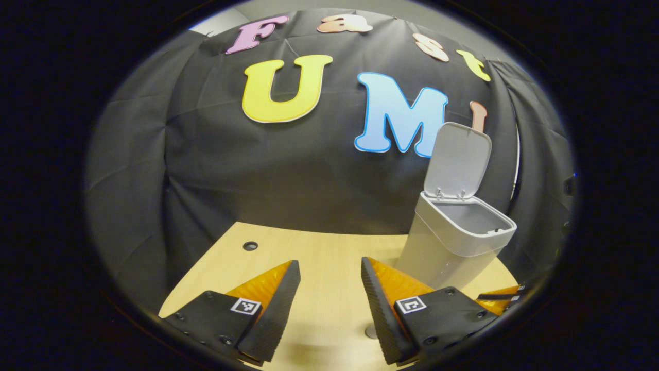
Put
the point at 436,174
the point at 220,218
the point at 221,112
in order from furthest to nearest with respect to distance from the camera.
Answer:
the point at 220,218
the point at 221,112
the point at 436,174

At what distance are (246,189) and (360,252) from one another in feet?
1.677

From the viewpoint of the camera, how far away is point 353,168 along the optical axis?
0.552m

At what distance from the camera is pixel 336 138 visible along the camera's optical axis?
0.523 metres

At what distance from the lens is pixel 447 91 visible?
1.378 ft

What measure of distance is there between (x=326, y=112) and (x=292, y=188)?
32.7 cm

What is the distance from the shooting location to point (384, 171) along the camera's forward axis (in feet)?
1.782

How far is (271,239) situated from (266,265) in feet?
0.468

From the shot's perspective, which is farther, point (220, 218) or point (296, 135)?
point (220, 218)

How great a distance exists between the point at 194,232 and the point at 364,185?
952 mm

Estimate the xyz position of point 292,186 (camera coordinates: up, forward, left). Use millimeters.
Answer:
(19, 583, 132)

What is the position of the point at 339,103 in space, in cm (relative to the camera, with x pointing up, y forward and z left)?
(33.2, 48.4, -3.5)

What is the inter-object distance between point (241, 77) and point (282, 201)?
2.052 feet

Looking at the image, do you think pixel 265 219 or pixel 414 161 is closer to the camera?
pixel 414 161

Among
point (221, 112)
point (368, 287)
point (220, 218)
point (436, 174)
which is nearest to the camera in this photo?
point (368, 287)

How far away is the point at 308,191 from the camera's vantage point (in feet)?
1.928

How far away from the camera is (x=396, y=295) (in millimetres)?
81

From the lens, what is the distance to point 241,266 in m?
0.415

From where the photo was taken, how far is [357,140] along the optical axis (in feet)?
1.703

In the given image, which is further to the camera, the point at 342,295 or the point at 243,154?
the point at 243,154

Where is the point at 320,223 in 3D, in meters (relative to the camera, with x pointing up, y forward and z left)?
(-0.144, 0.629, 0.034)

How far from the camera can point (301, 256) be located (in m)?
0.510

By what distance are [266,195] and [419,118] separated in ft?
2.170
